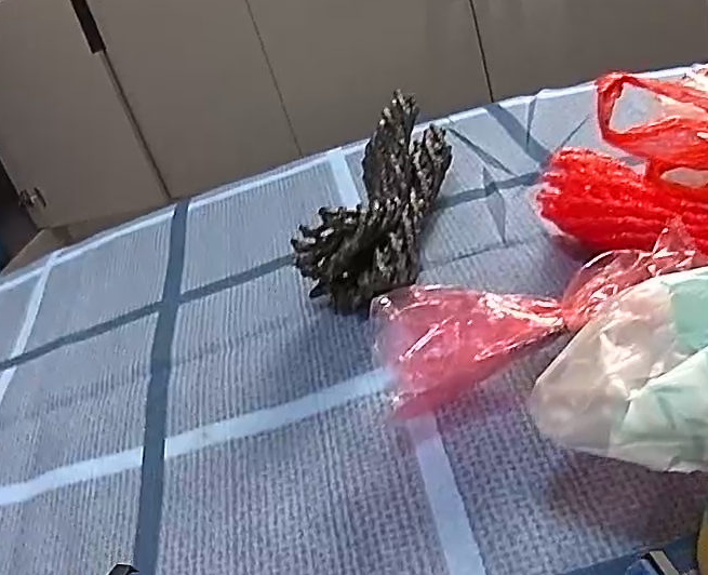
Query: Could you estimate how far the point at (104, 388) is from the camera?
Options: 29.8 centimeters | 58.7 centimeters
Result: 29.8 centimeters
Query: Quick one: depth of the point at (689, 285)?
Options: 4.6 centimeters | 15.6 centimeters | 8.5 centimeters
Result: 15.6 centimeters
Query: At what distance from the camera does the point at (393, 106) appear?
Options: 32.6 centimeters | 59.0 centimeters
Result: 32.6 centimeters
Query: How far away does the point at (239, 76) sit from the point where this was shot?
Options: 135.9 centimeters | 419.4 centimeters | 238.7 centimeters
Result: 135.9 centimeters
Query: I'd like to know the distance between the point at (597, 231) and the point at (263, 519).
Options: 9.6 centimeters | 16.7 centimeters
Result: 16.7 centimeters
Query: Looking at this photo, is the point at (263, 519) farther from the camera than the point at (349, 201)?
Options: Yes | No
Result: No
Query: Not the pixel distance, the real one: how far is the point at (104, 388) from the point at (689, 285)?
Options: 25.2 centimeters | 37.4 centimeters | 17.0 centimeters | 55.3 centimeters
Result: 25.2 centimeters
